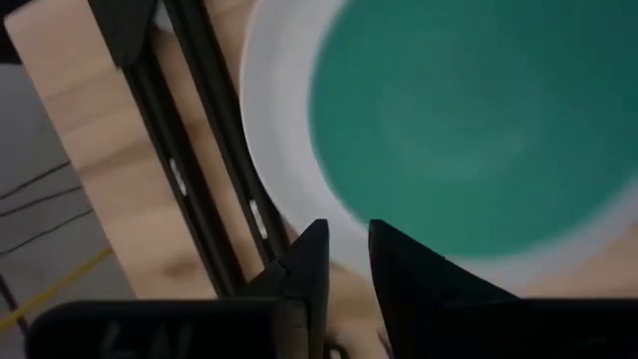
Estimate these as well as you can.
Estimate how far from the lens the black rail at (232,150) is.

Roughly 241 mm from the viewpoint.

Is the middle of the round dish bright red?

No, the middle of the round dish is green.

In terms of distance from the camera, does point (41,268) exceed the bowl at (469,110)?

yep

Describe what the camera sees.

A round dish with a white rim and a green center sits on a light wooden surface, with two long black bars running diagonally beside it. A black gripper reaches in from the bottom, and some thin dark wires and a yellow strand are visible over a grey area at the left. The picture is somewhat blurry.

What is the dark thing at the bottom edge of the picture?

It is the black gripper, with its two fingers pointing up into the view.

